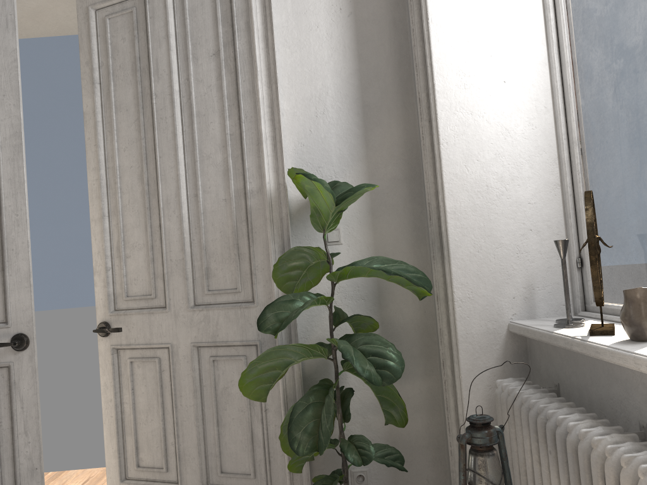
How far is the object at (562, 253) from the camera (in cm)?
198.1
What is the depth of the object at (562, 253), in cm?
186.3
